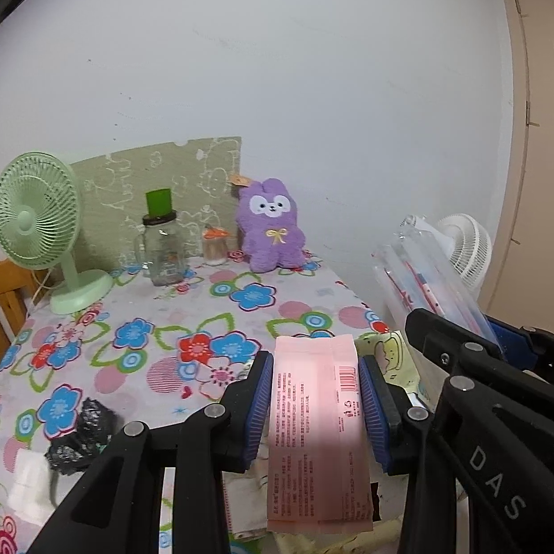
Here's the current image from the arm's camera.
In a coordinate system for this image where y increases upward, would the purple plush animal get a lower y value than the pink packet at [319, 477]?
no
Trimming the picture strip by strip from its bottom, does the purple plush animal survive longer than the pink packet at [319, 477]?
yes
